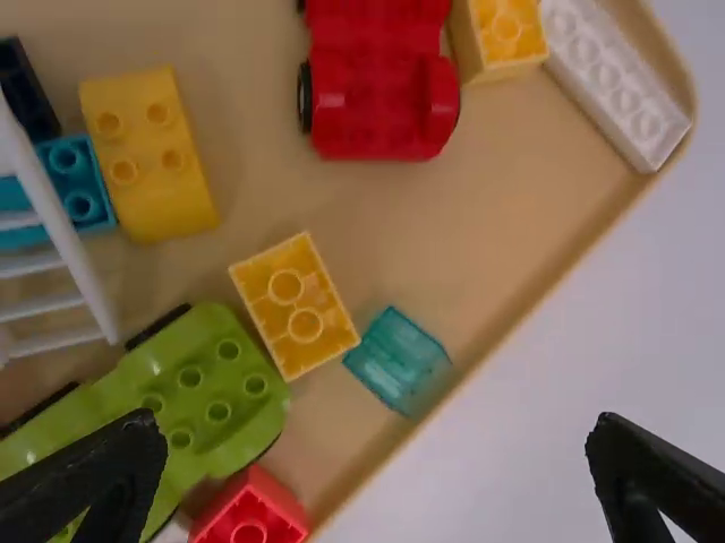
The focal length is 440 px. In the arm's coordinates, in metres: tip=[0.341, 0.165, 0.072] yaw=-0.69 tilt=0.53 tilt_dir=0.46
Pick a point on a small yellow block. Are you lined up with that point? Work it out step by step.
Small yellow block: at (288, 293)
Where the gripper would land: (320, 362)
Offset right in the image ~ -0.014 m
Offset up in the image ~ 0.030 m
Image right, in the arm's axes = (cos(yaw), sin(yaw)) = (cos(-0.69), sin(-0.69)) = (0.771, -0.637)
Image up, in the arm's axes = (-sin(yaw), cos(yaw)) = (0.637, 0.771)
Move = offset right * image right + offset up * image up = -0.014 * (0.771, -0.637) + 0.030 * (0.637, 0.771) = (0.008, 0.032) m
Goal = tip + move = (0.341, 0.165) + (0.008, 0.032) = (0.349, 0.197) m
Length of the move = sqrt(0.008**2 + 0.032**2) = 0.033 m
Lined up (within 0.02 m)? 0.033 >= 0.02, so no
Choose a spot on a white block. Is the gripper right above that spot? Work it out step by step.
White block: at (595, 62)
Where the gripper would land: (320, 362)
Offset right in the image ~ 0.127 m
Offset up in the image ~ 0.136 m
Image right, in the arm's axes = (cos(yaw), sin(yaw)) = (cos(-0.69), sin(-0.69)) = (0.771, -0.637)
Image up, in the arm's axes = (-sin(yaw), cos(yaw)) = (0.637, 0.771)
Move = offset right * image right + offset up * image up = 0.127 * (0.771, -0.637) + 0.136 * (0.637, 0.771) = (0.185, 0.024) m
Goal = tip + move = (0.341, 0.165) + (0.185, 0.024) = (0.526, 0.189) m
Length of the move = sqrt(0.185**2 + 0.024**2) = 0.187 m
Lined up (within 0.02 m)? 0.187 >= 0.02, so no
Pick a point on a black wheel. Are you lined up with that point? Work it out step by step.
Black wheel: at (306, 72)
Where the gripper would land: (320, 362)
Offset right in the image ~ -0.008 m
Offset up in the image ~ 0.112 m
Image right, in the arm's axes = (cos(yaw), sin(yaw)) = (cos(-0.69), sin(-0.69)) = (0.771, -0.637)
Image up, in the arm's axes = (-sin(yaw), cos(yaw)) = (0.637, 0.771)
Move = offset right * image right + offset up * image up = -0.008 * (0.771, -0.637) + 0.112 * (0.637, 0.771) = (0.065, 0.091) m
Goal = tip + move = (0.341, 0.165) + (0.065, 0.091) = (0.406, 0.256) m
Length of the move = sqrt(0.065**2 + 0.091**2) = 0.112 m
Lined up (within 0.02 m)? 0.112 >= 0.02, so no
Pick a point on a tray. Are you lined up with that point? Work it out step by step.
Tray: at (461, 238)
Where the gripper would land: (320, 362)
Offset right in the image ~ 0.064 m
Offset up in the image ~ 0.054 m
Image right, in the arm's axes = (cos(yaw), sin(yaw)) = (cos(-0.69), sin(-0.69)) = (0.771, -0.637)
Image up, in the arm's axes = (-sin(yaw), cos(yaw)) = (0.637, 0.771)
Move = offset right * image right + offset up * image up = 0.064 * (0.771, -0.637) + 0.054 * (0.637, 0.771) = (0.084, 0.001) m
Goal = tip + move = (0.341, 0.165) + (0.084, 0.001) = (0.425, 0.166) m
Length of the move = sqrt(0.084**2 + 0.001**2) = 0.084 m
Lined up (within 0.02 m)? 0.084 >= 0.02, so no
